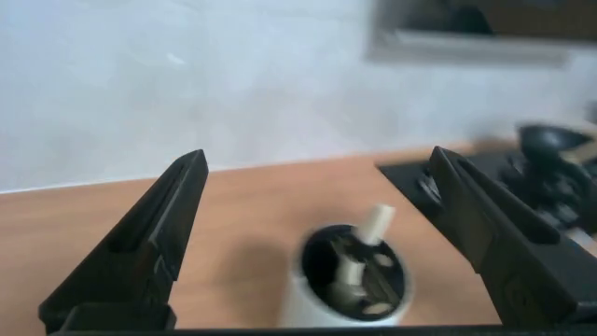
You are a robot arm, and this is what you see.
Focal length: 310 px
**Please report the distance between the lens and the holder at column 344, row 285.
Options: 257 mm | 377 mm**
377 mm

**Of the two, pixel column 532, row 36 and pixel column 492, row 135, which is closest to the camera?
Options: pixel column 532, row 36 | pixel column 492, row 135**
pixel column 532, row 36

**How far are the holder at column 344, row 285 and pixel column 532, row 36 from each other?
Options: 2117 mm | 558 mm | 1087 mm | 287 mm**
1087 mm

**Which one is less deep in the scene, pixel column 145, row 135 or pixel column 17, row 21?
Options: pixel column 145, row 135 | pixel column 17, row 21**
pixel column 17, row 21

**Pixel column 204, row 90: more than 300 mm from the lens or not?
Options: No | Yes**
Yes

